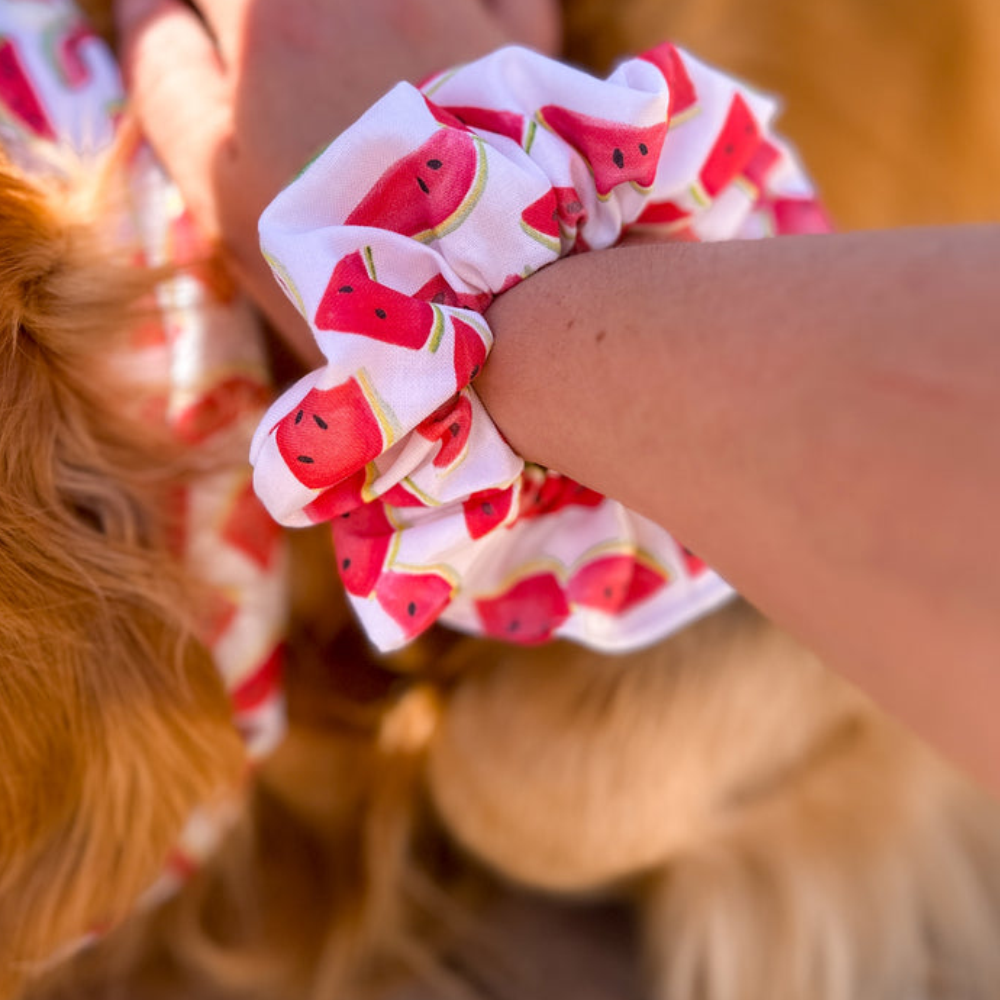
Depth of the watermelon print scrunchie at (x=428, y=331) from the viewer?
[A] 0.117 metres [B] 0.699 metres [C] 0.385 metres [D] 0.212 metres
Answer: C
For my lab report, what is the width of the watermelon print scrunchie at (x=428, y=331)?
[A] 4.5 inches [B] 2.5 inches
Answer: A
